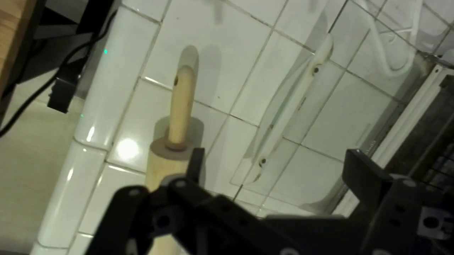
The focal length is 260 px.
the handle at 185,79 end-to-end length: 90 millimeters.
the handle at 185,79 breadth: 21 millimeters.
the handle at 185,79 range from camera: 253 millimeters.
